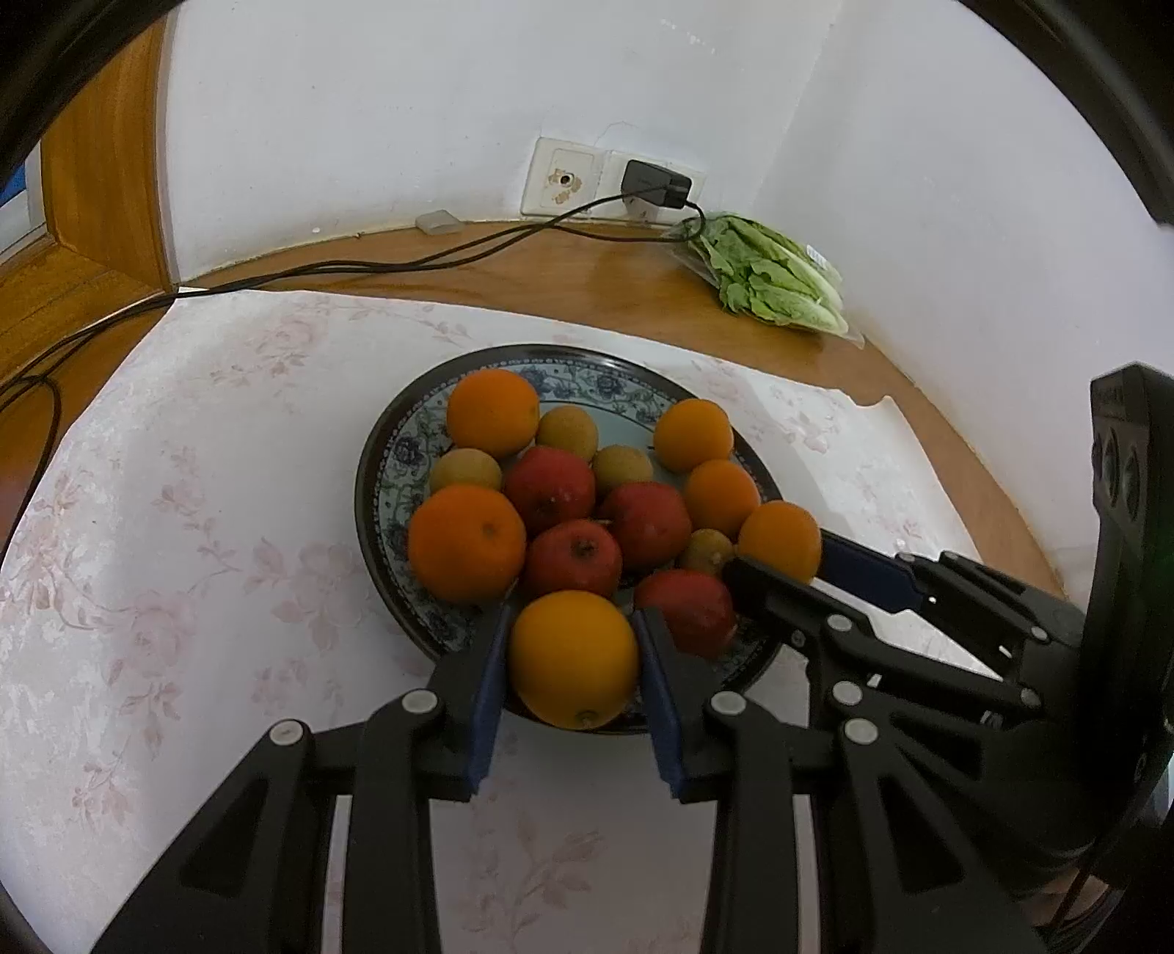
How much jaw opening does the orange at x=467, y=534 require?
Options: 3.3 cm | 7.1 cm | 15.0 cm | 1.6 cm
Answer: 3.3 cm
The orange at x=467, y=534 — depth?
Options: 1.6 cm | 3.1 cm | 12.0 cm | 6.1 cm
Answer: 12.0 cm
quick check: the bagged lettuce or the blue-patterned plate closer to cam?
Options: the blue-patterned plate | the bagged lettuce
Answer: the blue-patterned plate
